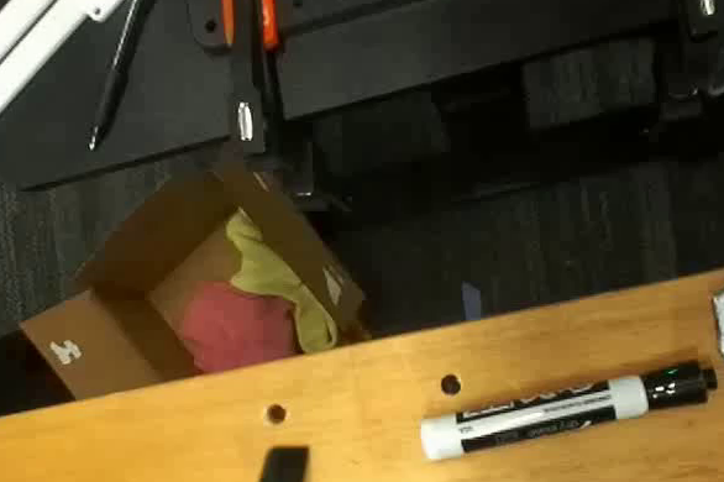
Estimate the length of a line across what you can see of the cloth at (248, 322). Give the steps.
Physical span ~ 13.5 cm
Endpoints: (178, 332), (291, 316)
Span in the image = sqrt((291 - 178)**2 + (332 - 316)**2) = 114 px
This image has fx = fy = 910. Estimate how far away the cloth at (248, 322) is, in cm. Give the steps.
Distance from the camera = focal length * physical span / span in the image = 910 * 13.5 / 114 = 107.8 cm
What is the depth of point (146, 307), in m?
1.049
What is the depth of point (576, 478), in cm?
38.3
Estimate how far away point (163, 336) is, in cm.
103.3
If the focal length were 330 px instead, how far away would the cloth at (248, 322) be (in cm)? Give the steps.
Distance from the camera = focal length * physical span / span in the image = 330 * 13.5 / 114 = 39.1 cm
